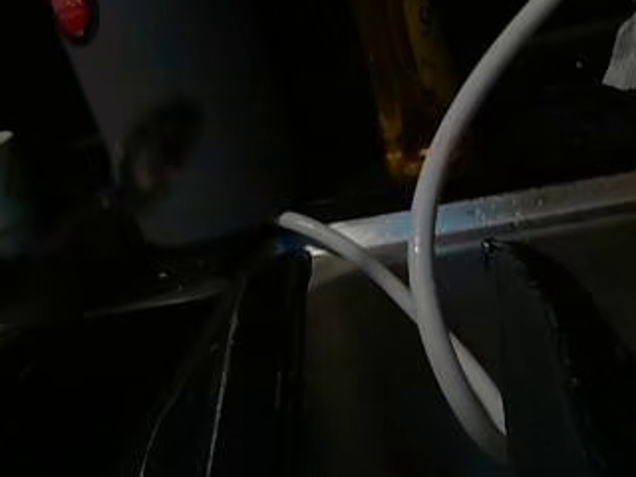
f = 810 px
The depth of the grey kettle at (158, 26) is 44.1 centimetres.
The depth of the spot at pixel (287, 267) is 9.0 centimetres.
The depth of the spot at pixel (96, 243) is 56.0 centimetres.
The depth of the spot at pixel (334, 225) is 50.0 centimetres.
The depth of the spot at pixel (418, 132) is 50.0 centimetres.
